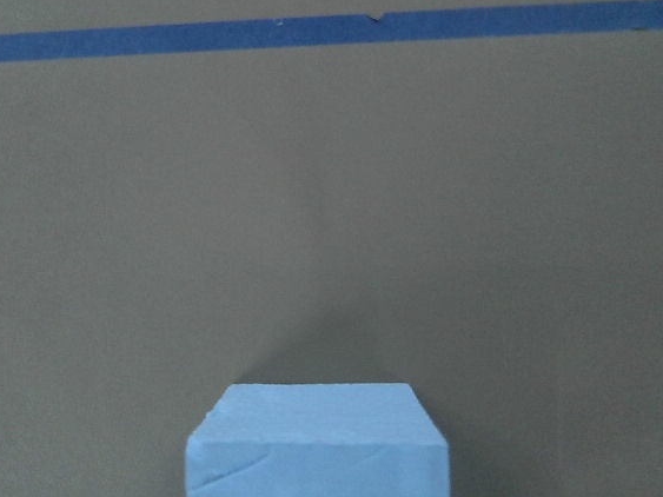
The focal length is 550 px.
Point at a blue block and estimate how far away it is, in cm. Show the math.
Location: (290, 459)
Endpoints: (186, 459), (448, 459)
Size in the image = 448 − 186 = 262 px
Actual size ≈ 5.7 cm
Distance = focal length × actual size / size in the image = 550 × 5.7 / 262 = 12.0 cm
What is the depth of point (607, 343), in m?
0.177
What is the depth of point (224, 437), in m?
0.125
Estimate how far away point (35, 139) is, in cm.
19.1
